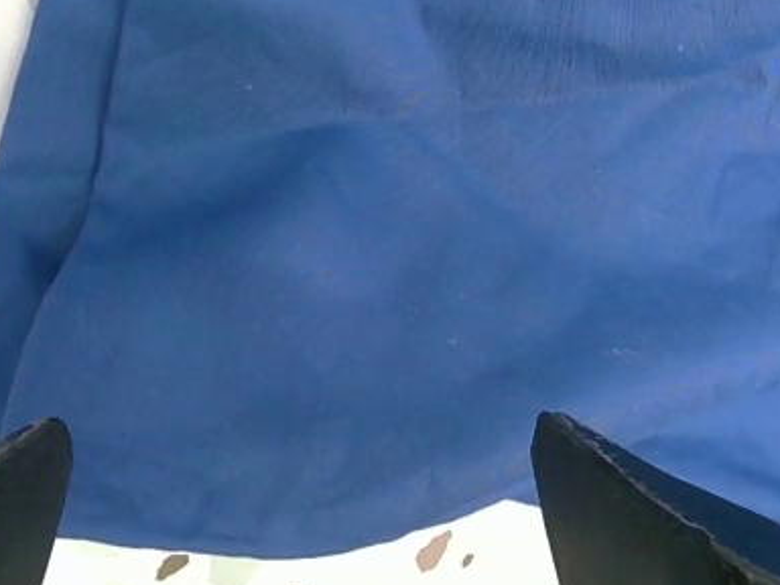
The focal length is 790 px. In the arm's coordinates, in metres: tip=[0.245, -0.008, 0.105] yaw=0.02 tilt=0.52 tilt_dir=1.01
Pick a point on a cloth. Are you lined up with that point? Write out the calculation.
Cloth: pixel (435, 122)
Spot straight below the gripper: (221, 261)
Offset right in the picture ≈ 0.066 m
Offset up in the picture ≈ 0.035 m
Picture right, in the arm's axes = (cos(yaw), sin(yaw)) = (cos(0.02), sin(0.02)) = (1.000, 0.020)
Picture up, in the arm's axes = (-sin(yaw), cos(yaw)) = (-0.020, 1.000)
Move = offset right × picture right + offset up × picture up = 0.066 × (1.000, 0.020) + 0.035 × (-0.020, 1.000) = (0.065, 0.036) m
Goal = tip + move = (0.245, -0.008) + (0.065, 0.036) = (0.310, 0.028) m
Distance to move = √(0.065² + 0.036²) = 0.074 m
Lined up (within 0.02 m)? 0.074 ≥ 0.02, so no
